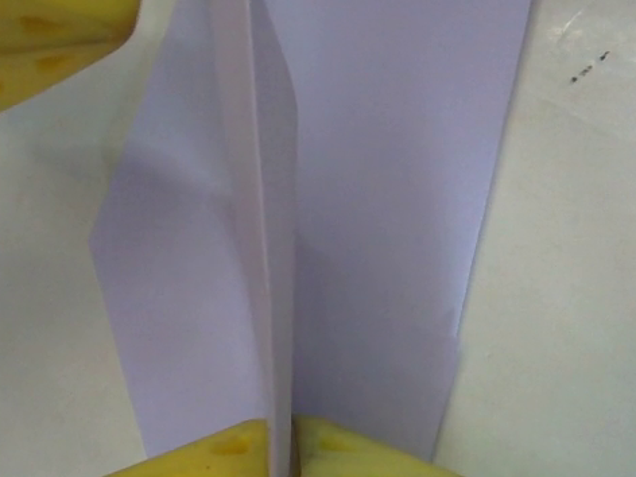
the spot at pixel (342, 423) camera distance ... 9.6 cm
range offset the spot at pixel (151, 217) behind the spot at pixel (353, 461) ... 5.9 cm
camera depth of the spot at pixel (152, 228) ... 13.2 cm
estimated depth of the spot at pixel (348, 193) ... 10.7 cm
